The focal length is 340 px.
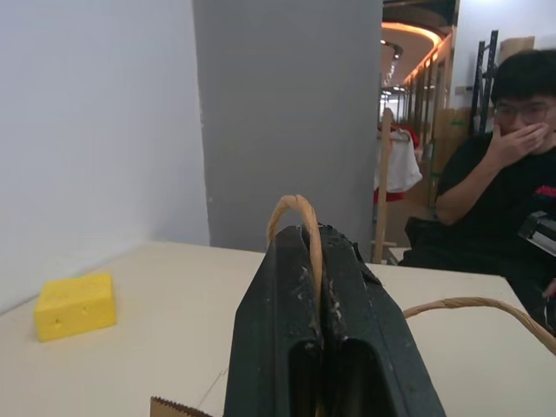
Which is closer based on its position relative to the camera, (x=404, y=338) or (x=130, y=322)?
(x=404, y=338)

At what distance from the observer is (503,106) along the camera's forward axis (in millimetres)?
864

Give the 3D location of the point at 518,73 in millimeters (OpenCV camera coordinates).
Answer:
(595, -339, 844)

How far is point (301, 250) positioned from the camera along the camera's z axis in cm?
7.5

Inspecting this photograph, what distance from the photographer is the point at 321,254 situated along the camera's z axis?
0.244ft

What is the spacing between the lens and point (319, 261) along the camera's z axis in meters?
0.07

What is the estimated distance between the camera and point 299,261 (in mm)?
72

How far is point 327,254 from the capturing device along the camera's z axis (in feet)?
0.24

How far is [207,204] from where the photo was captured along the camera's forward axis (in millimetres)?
1073

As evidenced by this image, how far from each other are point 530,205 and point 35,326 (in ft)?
3.66

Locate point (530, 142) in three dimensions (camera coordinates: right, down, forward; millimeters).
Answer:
(624, -168, 842)

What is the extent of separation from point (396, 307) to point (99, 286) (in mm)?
532

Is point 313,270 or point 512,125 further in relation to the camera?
point 512,125

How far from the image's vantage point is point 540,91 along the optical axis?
0.83 meters

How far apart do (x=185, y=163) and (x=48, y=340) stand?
0.57m

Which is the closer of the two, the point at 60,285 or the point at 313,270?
the point at 313,270

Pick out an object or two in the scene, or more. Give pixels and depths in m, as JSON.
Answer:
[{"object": "person", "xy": [505, 174], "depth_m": 0.906}]

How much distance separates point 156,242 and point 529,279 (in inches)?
38.55
